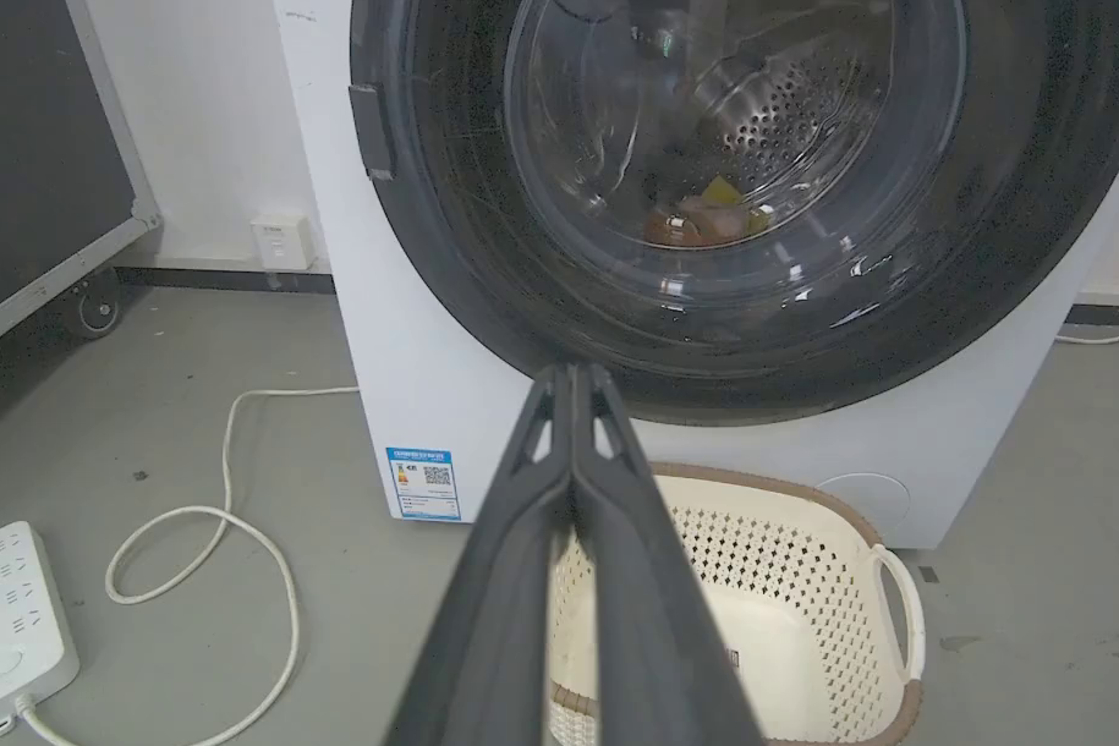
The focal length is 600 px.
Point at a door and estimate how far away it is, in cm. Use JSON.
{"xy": [1048, 164], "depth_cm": 37.0}
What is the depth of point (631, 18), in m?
0.408
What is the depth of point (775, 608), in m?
0.612
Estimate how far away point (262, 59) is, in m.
0.936
